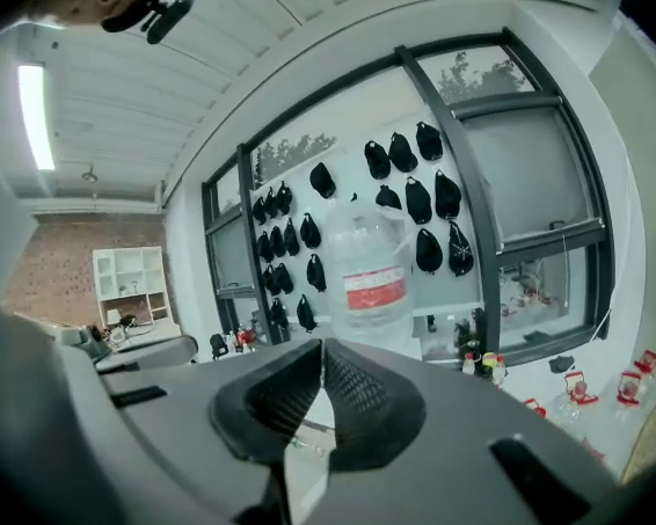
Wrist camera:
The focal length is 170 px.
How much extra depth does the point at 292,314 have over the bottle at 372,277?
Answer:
1013mm.
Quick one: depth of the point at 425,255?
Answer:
889mm.
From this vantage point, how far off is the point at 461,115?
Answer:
638mm.
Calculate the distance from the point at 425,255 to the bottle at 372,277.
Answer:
601mm.
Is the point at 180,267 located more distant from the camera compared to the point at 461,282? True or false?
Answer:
True.
